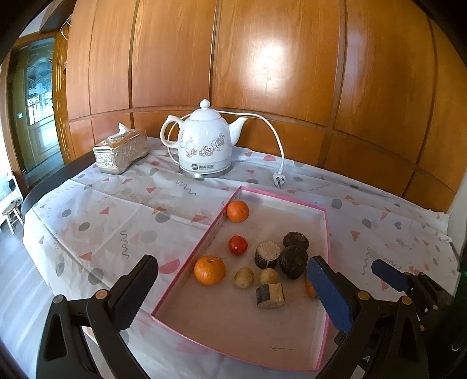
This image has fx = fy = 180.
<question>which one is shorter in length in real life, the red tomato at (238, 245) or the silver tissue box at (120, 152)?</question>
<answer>the red tomato</answer>
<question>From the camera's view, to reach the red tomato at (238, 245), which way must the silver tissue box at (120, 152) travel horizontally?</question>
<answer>right</answer>
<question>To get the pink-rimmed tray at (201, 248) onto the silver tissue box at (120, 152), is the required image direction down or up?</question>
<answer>up</answer>
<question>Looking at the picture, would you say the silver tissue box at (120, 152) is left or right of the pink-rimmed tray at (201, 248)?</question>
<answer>left</answer>
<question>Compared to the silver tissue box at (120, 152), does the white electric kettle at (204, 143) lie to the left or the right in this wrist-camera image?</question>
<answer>right</answer>
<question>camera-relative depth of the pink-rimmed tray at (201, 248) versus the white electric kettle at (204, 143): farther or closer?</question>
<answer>closer</answer>
